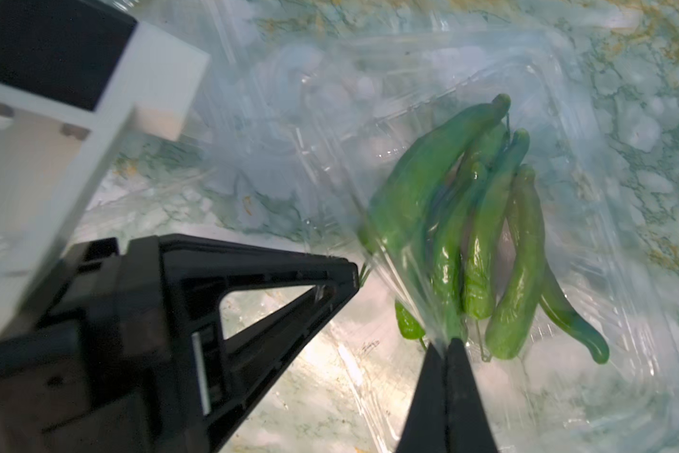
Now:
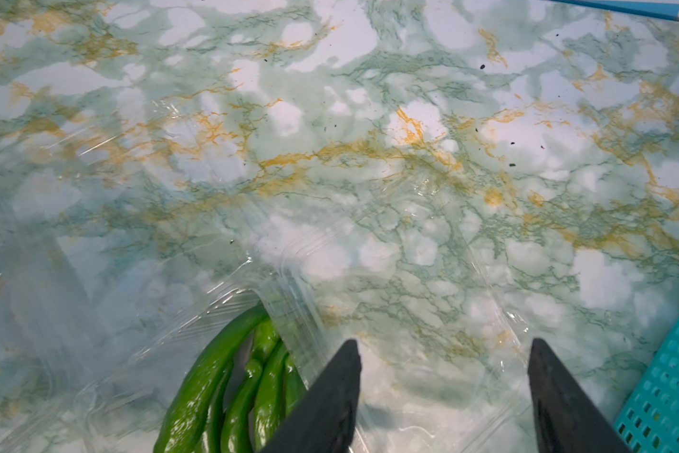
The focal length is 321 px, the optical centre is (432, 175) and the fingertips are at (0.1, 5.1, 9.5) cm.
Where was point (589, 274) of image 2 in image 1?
out of view
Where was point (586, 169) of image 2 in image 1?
out of view
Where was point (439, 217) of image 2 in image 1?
[670, 97]
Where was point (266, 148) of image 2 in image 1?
out of view
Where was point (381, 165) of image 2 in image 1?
[612, 11]
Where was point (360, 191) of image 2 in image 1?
[578, 37]
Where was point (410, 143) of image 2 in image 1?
out of view
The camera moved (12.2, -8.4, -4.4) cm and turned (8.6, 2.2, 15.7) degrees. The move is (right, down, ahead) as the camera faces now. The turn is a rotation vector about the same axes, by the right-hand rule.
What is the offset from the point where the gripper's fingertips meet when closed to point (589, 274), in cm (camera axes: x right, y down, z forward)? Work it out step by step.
Same point in image 1: out of view, so can't triangulate
Depth by eye ≈ 24.8 cm
Right of the camera ≈ 12.1 cm
Down from the camera ≈ 7.1 cm
From the fingertips = (right, down, depth) − fingertips = (12.1, 7.1, 24.8) − (0.1, 5.1, 9.5) = (12.0, 2.0, 15.3) cm
Is that point where the fingertips would close? no
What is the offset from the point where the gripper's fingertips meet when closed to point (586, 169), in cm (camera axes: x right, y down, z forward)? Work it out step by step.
Same point in image 1: out of view, so can't triangulate
Depth by eye ≈ 26.2 cm
Right of the camera = (x − centre x) × depth / focal length = (586 − 432) × 26.2 / 321 = 12.6 cm
Down from the camera = (y − centre y) × depth / focal length = (169 − 175) × 26.2 / 321 = -0.5 cm
From the fingertips = (right, down, depth) − fingertips = (12.6, -0.5, 26.2) − (0.1, 5.1, 9.5) = (12.5, -5.6, 16.7) cm
Is that point where the fingertips would close? no
